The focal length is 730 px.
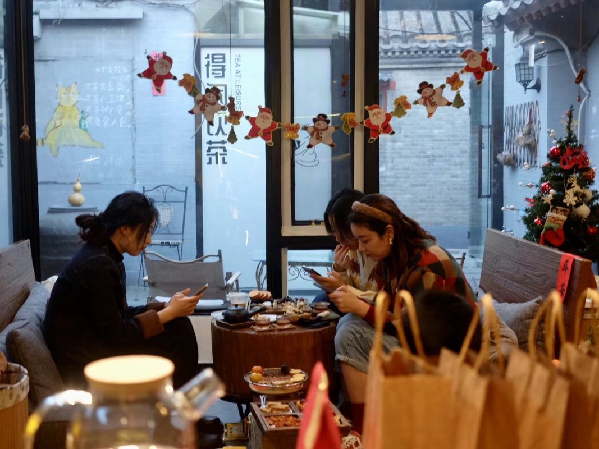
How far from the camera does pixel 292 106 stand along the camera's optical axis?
5.14 meters

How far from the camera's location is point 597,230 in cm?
451

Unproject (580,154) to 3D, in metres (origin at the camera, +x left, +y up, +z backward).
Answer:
(-1.72, 0.43, -4.53)

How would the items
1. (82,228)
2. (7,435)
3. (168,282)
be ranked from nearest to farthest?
(7,435) < (82,228) < (168,282)

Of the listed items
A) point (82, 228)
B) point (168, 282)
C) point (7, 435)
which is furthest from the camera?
point (168, 282)

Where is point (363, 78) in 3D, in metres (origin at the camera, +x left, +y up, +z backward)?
(-0.45, 1.03, -5.16)

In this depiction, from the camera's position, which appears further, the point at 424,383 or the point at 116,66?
the point at 116,66

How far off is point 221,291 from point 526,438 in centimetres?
419

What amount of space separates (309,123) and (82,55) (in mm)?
1652

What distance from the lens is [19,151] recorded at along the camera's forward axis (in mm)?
5071

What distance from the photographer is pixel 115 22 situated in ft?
16.7

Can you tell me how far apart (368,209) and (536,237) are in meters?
1.62

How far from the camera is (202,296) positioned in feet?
17.0

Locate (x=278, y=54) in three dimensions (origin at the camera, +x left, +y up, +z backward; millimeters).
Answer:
(145, 1181, -5108)

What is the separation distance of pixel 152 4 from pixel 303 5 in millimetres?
1049

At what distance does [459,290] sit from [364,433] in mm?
2237

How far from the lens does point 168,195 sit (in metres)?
5.24

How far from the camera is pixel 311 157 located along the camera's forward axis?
522 cm

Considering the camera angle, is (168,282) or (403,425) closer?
(403,425)

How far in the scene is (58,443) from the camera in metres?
3.11

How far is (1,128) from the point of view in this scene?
4856mm

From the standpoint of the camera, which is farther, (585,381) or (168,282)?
(168,282)

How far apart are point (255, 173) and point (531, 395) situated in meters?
4.32
